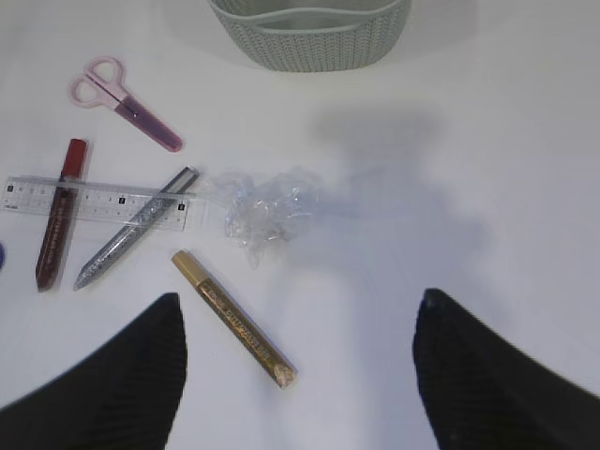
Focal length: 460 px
deeper object, point 252,57 vs point 579,328: point 252,57
point 234,237 camera range: 36.9 cm
point 315,403 range from camera: 33.2 cm
